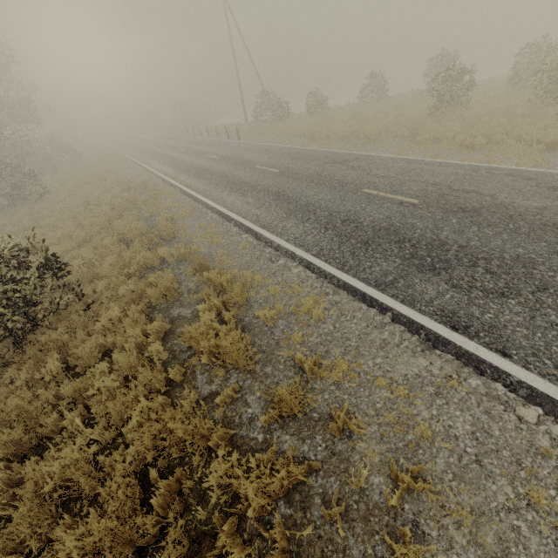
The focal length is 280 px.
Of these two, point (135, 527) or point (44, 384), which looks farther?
point (44, 384)

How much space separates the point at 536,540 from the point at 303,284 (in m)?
4.77

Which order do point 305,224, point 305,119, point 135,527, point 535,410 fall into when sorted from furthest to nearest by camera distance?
point 305,119, point 305,224, point 535,410, point 135,527

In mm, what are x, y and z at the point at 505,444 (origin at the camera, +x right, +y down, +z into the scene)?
(2628, 1919, 3240)

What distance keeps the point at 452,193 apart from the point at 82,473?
10.0 m

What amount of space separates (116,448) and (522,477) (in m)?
5.35

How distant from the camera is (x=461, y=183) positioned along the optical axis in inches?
325

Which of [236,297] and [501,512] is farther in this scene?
[236,297]

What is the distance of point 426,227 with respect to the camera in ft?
22.1

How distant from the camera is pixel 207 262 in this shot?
23.7 feet

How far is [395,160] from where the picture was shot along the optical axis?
11227 mm

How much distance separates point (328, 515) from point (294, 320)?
3074 millimetres

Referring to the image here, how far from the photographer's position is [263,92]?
27031 millimetres

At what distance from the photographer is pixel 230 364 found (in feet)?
16.3

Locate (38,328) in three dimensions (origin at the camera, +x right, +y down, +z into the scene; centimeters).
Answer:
(-636, 130, 739)

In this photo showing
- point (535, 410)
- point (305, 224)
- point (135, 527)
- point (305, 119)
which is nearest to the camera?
point (135, 527)

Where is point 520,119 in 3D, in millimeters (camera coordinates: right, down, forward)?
(10443, -6893, 12086)

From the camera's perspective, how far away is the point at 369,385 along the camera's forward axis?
414 cm

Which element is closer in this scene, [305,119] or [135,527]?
[135,527]

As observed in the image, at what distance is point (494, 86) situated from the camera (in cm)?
1919

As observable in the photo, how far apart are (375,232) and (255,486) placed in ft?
19.5
